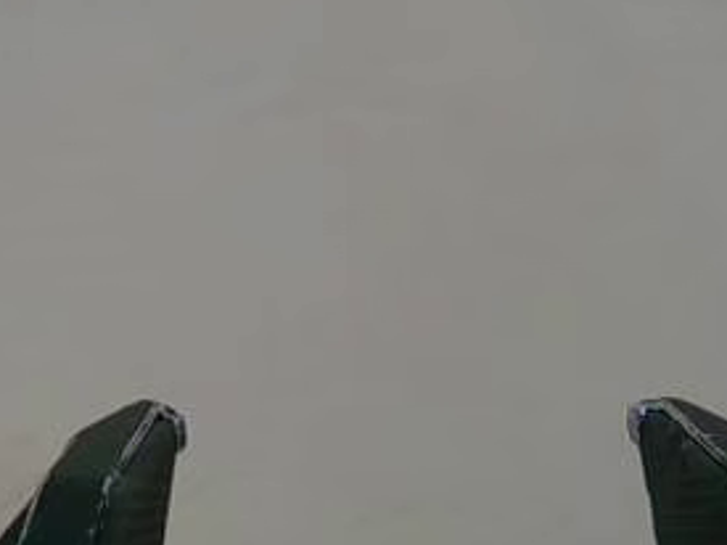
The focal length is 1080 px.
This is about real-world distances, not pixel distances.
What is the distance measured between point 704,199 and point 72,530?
272mm

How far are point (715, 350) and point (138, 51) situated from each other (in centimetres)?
26.7

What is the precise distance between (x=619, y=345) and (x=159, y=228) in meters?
0.155

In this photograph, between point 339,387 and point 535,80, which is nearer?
point 339,387

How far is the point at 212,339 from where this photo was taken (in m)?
0.316

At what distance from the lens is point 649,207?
323 millimetres

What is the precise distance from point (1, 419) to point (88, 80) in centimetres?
17.3

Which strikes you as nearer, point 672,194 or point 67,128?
point 672,194

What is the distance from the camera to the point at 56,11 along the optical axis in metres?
0.481

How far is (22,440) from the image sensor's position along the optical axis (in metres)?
0.302

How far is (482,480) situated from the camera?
26.7 cm

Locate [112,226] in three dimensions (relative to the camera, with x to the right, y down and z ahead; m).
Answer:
(-0.085, -0.016, 0.362)

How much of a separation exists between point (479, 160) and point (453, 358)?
8.4cm

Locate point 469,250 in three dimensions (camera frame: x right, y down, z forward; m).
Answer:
(0.031, -0.007, 0.323)

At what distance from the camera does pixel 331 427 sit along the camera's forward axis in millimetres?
286

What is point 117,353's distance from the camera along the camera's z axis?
320 mm

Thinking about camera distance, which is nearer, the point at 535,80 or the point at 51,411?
the point at 51,411

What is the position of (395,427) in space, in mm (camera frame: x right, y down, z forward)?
(8, 40, 283)

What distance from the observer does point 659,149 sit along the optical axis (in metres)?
0.340

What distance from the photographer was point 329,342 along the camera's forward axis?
0.307 metres

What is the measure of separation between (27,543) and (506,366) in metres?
0.219
